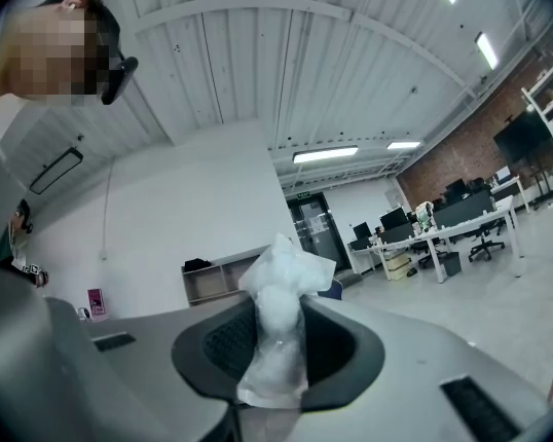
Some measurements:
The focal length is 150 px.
Q: Checking: how far is the surface at column 221, row 274 from my camera right now in m? Just the number.
A: 1.2
Q: Depth of the surface at column 417, row 188 from the viewer in m? Just the number.
A: 3.8
Q: How far away does the surface at column 173, row 153 sit from the point where this was shot in m? Just the number.
A: 1.5
Q: Guess how far the surface at column 248, row 251 is from the lens. I need it in m. Just the number.
A: 1.3
Q: camera to the surface at column 366, row 209 distance pls
I need it in m. Just the number.
A: 4.4
